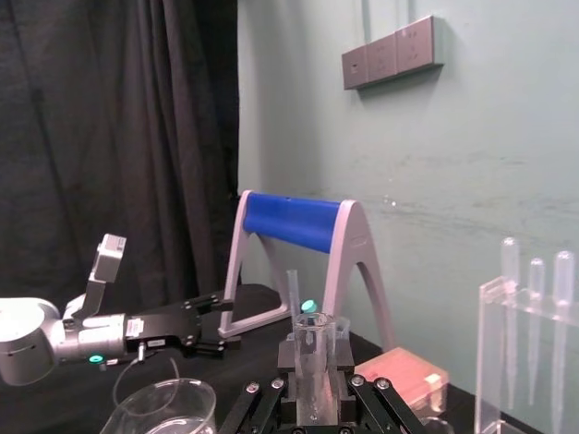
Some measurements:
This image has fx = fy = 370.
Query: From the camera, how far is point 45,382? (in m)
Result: 0.593 meters
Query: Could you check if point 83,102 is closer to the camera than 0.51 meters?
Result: no
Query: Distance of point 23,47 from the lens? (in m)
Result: 1.082 meters
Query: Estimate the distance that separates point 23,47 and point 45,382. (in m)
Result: 0.994 meters
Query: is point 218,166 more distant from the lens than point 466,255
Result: yes
